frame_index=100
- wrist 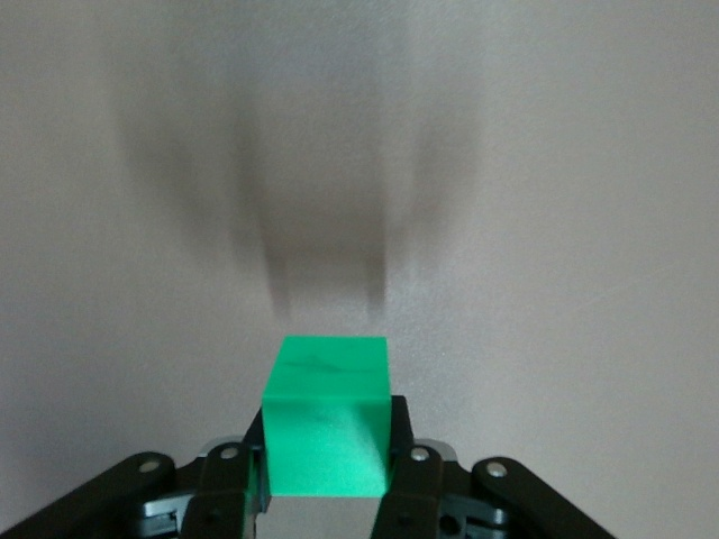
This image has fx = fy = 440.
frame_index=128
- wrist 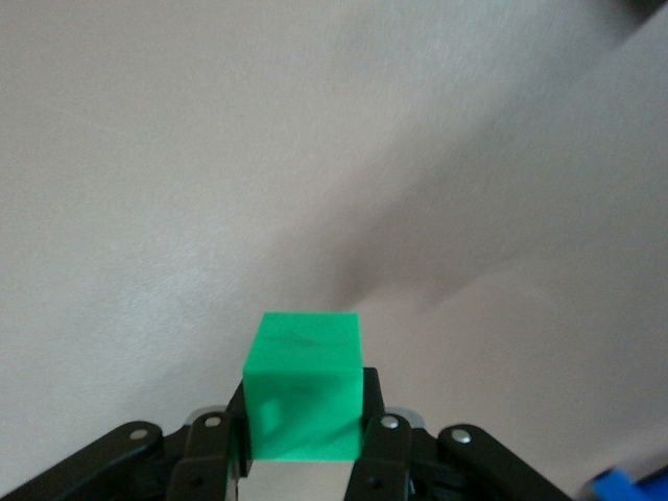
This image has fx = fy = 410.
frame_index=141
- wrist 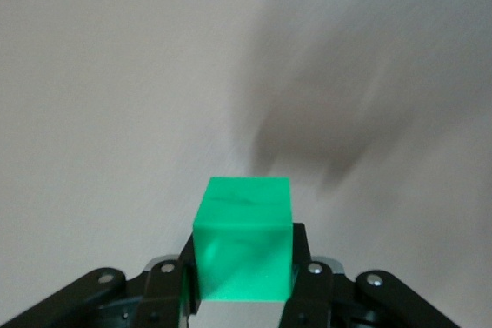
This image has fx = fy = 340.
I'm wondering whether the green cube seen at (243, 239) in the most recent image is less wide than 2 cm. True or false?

false

